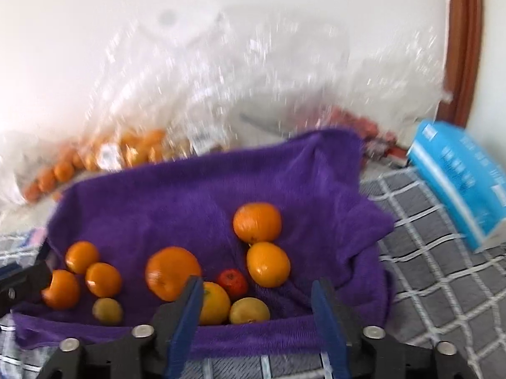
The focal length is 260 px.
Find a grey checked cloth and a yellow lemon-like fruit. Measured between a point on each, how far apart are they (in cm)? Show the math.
Grey checked cloth: pixel (463, 288), depth ≈ 16.3 cm
Yellow lemon-like fruit: pixel (249, 311), depth ≈ 16.5 cm
Difference across the image ≈ 18.1 cm
Depth difference = 16.5 - 16.3 = 0.2 cm
Total distance = √(difference across the image² + depth difference²) = √(18.1² + 0.2²) = 18.1 cm
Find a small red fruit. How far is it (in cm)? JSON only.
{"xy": [233, 282], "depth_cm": 18.6}
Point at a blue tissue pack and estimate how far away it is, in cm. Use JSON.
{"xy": [467, 187], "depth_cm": 19.0}
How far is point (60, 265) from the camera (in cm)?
21.5
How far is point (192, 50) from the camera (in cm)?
30.6
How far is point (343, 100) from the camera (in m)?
0.34
